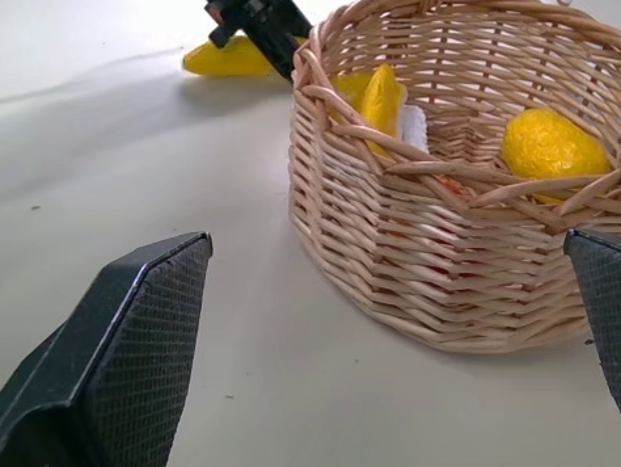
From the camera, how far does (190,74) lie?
393mm

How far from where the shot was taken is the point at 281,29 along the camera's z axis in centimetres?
35.5

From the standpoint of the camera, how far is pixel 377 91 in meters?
0.28

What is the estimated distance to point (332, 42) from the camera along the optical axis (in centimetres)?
26.9

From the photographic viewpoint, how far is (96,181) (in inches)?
11.72

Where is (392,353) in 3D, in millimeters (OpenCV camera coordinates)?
(36, 52, 223)

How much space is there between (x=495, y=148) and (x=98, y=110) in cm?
26.6

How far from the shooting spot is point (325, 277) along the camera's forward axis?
0.25m

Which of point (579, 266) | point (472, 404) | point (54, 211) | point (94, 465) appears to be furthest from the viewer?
point (54, 211)

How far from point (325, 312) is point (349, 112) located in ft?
0.31

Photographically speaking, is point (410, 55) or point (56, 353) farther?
point (410, 55)

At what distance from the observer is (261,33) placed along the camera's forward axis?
1.160 ft

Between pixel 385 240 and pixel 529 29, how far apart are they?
181mm

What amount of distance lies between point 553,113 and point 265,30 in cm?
19.6

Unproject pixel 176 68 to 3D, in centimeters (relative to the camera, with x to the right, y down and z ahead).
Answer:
(-10.2, -12.6, 39.8)

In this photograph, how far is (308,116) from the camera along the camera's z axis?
21.3 centimetres

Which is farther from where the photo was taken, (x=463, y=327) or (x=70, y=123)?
(x=70, y=123)

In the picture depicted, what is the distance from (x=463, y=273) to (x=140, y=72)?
11.80 inches

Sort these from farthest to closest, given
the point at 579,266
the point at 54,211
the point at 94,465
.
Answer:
the point at 54,211
the point at 579,266
the point at 94,465

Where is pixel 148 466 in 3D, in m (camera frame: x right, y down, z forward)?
(-0.022, 0.032, 0.072)

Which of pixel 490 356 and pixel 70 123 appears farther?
pixel 70 123

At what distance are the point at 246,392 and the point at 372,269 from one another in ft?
0.23

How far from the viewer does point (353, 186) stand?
20.3 centimetres
